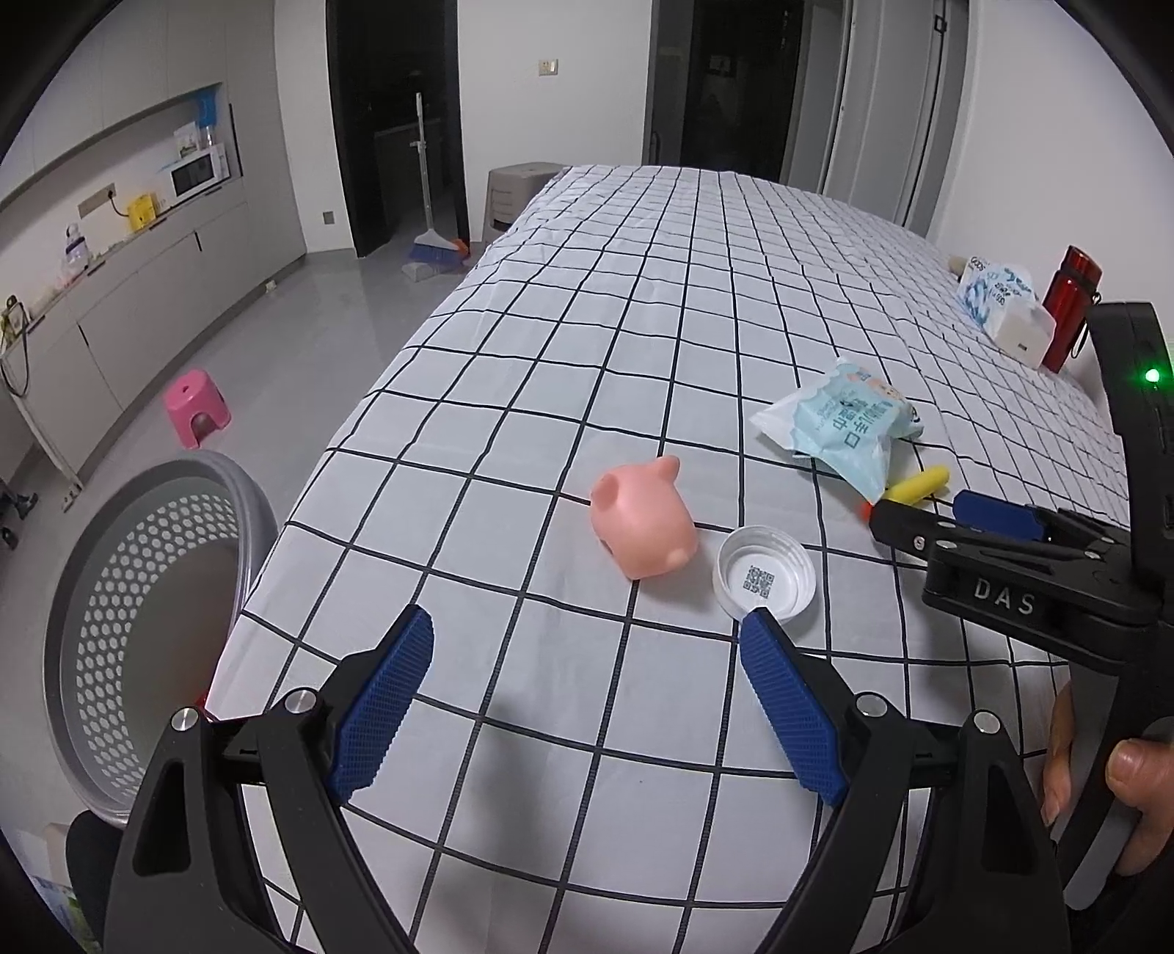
> Would 'it's to the left of the pink pig toy' be a correct hint for locating the wipes packet at pixel column 845, row 419 in this photo?
No.
> Would a gripper nudging the wipes packet at pixel column 845, row 419 straight to the image's closest side edge push it right or left?
Right.
